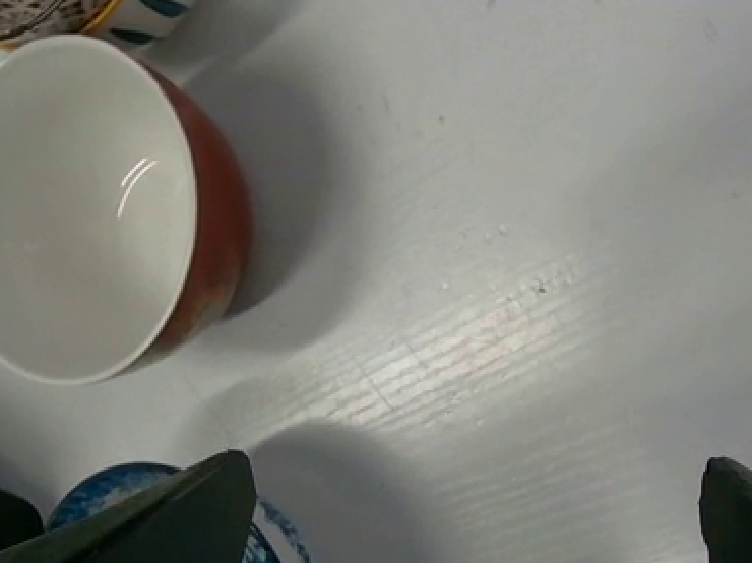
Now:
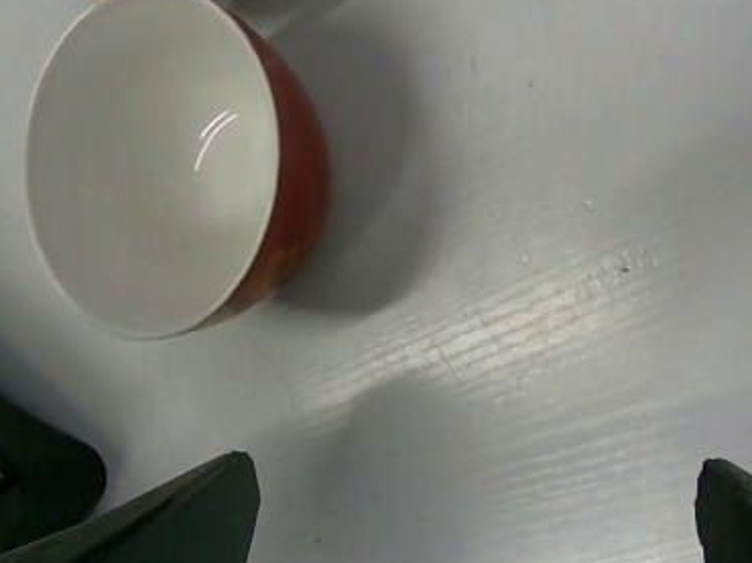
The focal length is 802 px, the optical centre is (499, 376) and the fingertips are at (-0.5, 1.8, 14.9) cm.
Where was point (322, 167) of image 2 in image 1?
[242, 208]
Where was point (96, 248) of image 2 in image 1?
[18, 299]
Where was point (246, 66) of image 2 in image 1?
[162, 114]
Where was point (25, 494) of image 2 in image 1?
out of view
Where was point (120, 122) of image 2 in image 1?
[38, 174]
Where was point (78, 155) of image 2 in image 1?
out of view
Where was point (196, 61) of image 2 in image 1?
[111, 112]
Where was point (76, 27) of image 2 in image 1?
out of view
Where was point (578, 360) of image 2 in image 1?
[503, 380]
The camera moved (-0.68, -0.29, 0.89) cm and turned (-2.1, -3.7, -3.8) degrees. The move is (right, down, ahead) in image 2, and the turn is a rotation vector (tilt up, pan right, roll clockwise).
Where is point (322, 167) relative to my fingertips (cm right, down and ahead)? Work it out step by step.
Same point in image 1: (242, 208)
Lens distortion: small
Without the rotation = (242, 208) rotated by (2.1, 3.7, 3.8) degrees = (308, 166)
Parallax in x = 308 - 322 = -14 px
Pixels from centre = 308 - 499 = -191 px
Depth = (focal length × move right - pixels from centre × move ahead) / parallax = (802 × (-0.68) - (-191) × 0.89) / (-14) = (-545.36 - (-169.99)) / (-14) = -375.37 / (-14) = 26.8 cm
Right of the camera = (x - centre x) × depth / focal length = (322 - 499) × 26.8 / 802 = -5.9 cm
Down from the camera = (y - centre y) × depth / focal length = (167 - 376) × 26.8 / 802 = -7.0 cm
From the fingertips = (right, down, depth) - fingertips = (-5.9, -7.0, 26.8) - (-0.5, 1.8, 14.9) = (-5.4, -8.8, 11.9) cm
Is that point where the fingertips would close? no
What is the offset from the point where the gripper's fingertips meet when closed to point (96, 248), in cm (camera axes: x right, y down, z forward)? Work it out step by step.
Same point in image 1: (18, 299)
Lens distortion: small
Without the rotation = (18, 299) rotated by (2.1, 3.7, 3.8) degrees = (91, 243)
Parallax in x = 91 - 96 = -5 px, too small to triangulate
Depth by eye ≈ 29.4 cm
Right of the camera = (x - centre x) × depth / focal length = (96 - 499) × 29.4 / 802 = -14.8 cm
Down from the camera = (y - centre y) × depth / focal length = (248 - 376) × 29.4 / 802 = -4.7 cm
From the fingertips = (right, down, depth) - fingertips = (-14.8, -4.7, 29.4) - (-0.5, 1.8, 14.9) = (-14.3, -6.5, 14.5) cm
Is that point where the fingertips would close? no
